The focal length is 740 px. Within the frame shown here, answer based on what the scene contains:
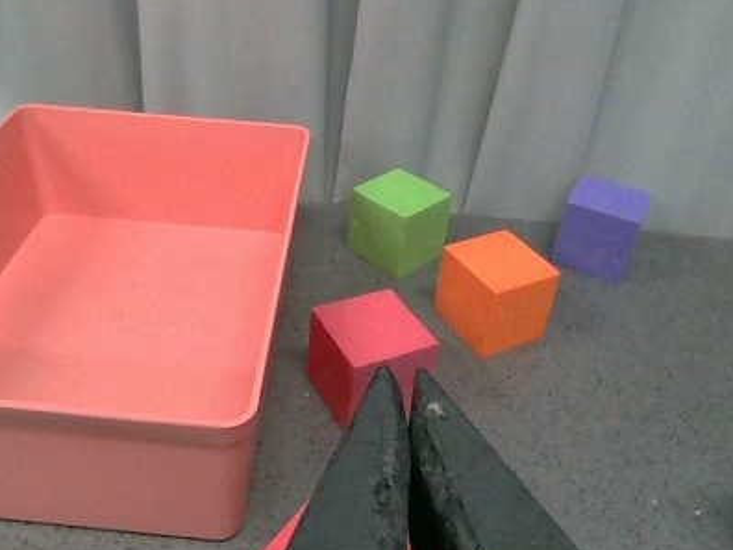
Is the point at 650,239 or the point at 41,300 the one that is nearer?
the point at 41,300

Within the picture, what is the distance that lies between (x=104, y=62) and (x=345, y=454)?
65.6cm

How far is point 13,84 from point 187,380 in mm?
362

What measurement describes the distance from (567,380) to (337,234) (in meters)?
0.243

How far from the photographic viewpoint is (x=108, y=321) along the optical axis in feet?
1.752

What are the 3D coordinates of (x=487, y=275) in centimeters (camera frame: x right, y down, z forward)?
(8.3, 0.0, 51.9)

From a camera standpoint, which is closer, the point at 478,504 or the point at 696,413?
the point at 478,504

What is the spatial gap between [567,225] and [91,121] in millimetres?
406

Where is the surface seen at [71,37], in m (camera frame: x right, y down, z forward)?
(-0.261, -0.210, 0.633)

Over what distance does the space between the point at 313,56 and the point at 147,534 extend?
0.415 meters

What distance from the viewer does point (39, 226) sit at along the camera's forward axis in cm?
62.8

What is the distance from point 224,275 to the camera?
59.7 centimetres

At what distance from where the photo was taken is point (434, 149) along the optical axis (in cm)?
69.1

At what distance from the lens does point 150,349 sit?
0.515m

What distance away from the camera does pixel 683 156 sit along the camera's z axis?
67.5 centimetres

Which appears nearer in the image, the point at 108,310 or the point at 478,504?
the point at 478,504

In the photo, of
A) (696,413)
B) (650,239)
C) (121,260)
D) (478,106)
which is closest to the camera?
(696,413)

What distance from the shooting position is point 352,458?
7.9 centimetres

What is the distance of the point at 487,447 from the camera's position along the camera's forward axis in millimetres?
83

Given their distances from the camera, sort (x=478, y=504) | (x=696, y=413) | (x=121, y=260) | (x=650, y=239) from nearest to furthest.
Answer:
(x=478, y=504) < (x=696, y=413) < (x=121, y=260) < (x=650, y=239)

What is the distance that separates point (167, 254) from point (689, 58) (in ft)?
1.533

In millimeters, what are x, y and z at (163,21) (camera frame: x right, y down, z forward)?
(-175, -219, 622)

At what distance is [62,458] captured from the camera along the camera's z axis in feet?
1.137
